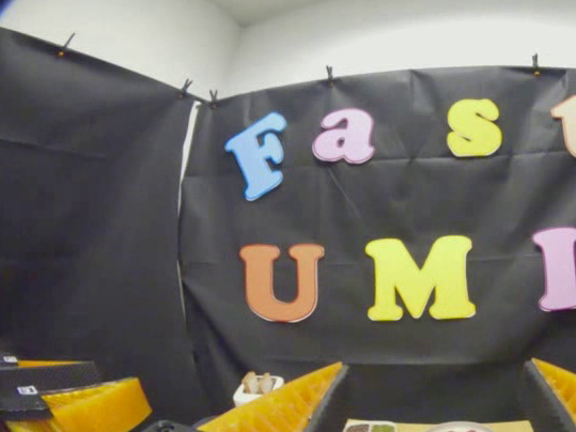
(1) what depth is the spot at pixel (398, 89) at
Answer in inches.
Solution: Roughly 47 inches
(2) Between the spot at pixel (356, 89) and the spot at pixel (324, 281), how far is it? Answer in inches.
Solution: Roughly 33 inches
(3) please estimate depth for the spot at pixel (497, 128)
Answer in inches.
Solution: Roughly 39 inches
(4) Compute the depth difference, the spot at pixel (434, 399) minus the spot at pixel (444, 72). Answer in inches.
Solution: Roughly -10 inches
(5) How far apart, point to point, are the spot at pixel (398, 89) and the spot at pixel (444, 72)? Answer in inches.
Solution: Roughly 8 inches
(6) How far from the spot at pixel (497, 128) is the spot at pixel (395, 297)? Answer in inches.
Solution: Roughly 30 inches
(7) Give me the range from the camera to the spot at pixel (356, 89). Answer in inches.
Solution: Roughly 50 inches
